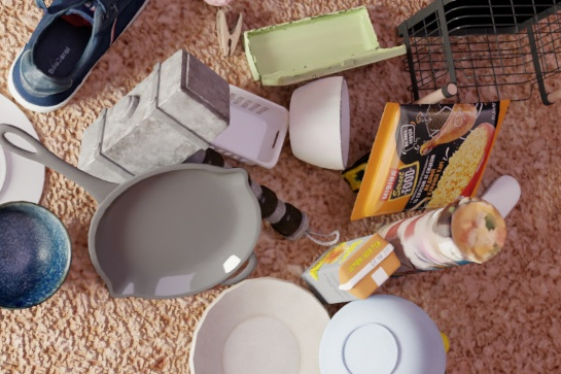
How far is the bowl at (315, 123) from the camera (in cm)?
117.6
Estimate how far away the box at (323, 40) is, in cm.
122.7
